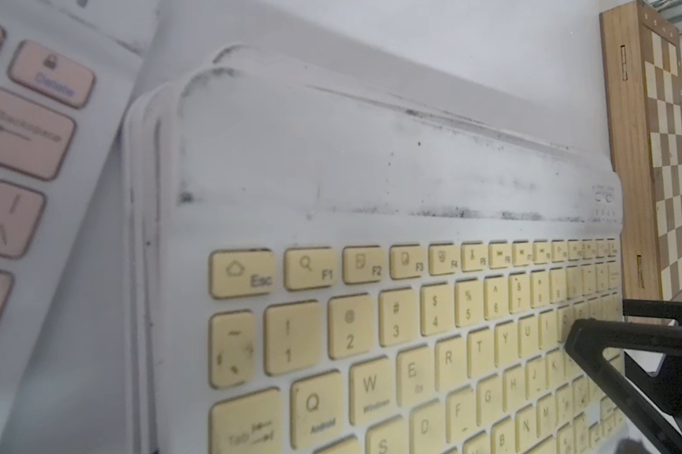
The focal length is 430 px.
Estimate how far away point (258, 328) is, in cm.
9.1
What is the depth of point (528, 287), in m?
0.16
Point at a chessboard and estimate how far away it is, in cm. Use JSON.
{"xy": [648, 140], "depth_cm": 33.2}
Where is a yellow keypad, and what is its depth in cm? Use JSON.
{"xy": [309, 267], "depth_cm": 10.0}
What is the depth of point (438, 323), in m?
0.13
